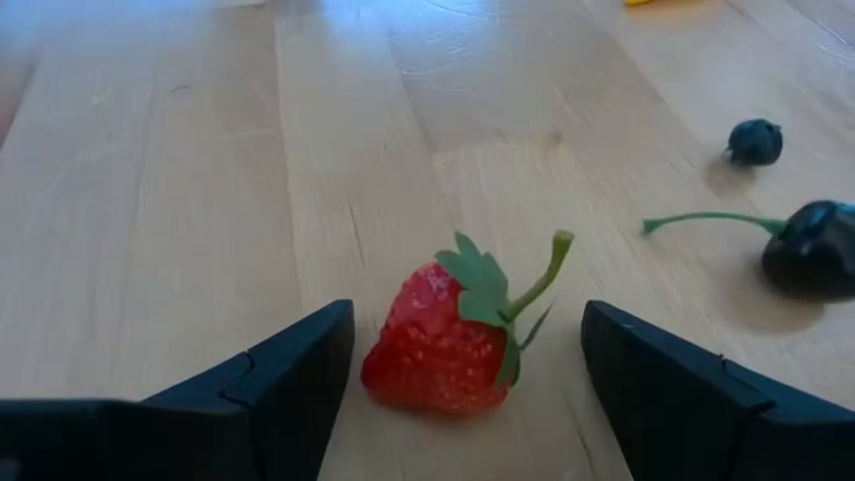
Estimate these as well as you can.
After rotating the image a quarter turn to the right, would the dark cherry @ (812, 250) sit below or above the red strawberry @ (448, 344)?
below
With sorted(objs, key=lambda o: o.x), would the dark cherry @ (812, 250) appear before or after a detection at the image's centre column?
after
